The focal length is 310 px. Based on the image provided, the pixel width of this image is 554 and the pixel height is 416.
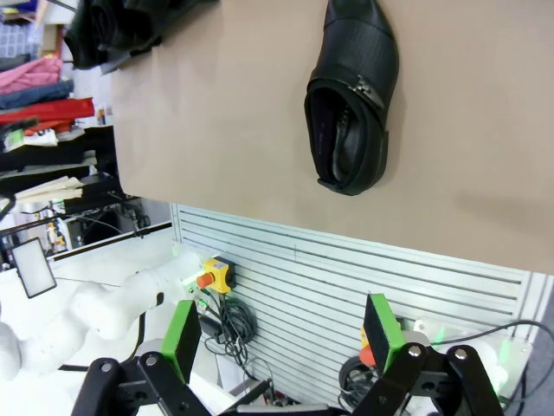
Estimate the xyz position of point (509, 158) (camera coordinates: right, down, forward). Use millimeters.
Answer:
(260, -62, 278)

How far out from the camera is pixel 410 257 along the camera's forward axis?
0.52 metres

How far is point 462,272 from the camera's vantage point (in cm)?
46.2

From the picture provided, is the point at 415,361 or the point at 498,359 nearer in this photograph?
the point at 415,361

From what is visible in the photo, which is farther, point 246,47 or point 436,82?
point 246,47

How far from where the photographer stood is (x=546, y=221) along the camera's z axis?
261 millimetres

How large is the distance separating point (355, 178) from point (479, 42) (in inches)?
8.78

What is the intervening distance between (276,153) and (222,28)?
26.3 cm

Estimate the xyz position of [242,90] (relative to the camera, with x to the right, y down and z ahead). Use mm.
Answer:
(-57, -210, 507)

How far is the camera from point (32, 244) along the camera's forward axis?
844mm

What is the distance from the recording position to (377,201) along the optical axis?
40.3cm

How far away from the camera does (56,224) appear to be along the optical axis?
2650 millimetres

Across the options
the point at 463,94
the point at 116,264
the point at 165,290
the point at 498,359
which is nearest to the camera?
the point at 463,94

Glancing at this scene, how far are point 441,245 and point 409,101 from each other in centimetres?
18.3

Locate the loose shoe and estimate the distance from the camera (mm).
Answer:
(351,96), 303 mm

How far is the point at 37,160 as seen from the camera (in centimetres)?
150.3

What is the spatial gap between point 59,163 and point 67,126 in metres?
0.26

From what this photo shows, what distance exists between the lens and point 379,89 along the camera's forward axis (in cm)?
31.7
